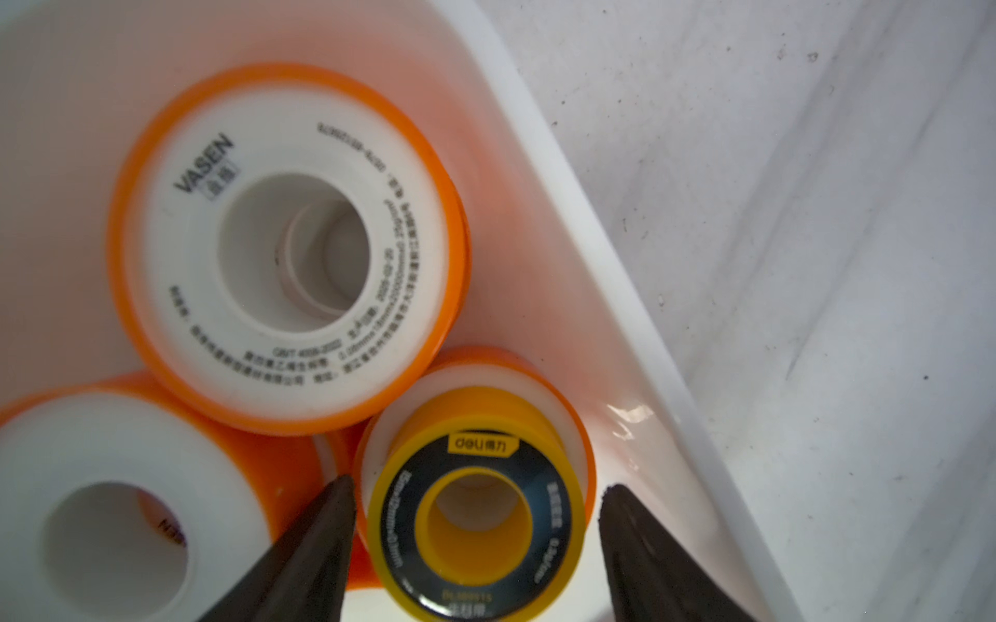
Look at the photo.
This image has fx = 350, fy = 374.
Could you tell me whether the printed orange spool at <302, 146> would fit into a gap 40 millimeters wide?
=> no
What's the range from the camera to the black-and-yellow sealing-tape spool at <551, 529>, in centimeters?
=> 9.0 centimeters
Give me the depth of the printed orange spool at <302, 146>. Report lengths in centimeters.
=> 7.1 centimeters
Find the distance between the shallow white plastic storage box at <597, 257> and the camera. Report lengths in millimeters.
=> 62 millimeters
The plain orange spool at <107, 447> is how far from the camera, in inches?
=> 2.9 inches
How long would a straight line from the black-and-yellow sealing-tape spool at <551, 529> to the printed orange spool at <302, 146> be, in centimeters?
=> 10.2 centimeters
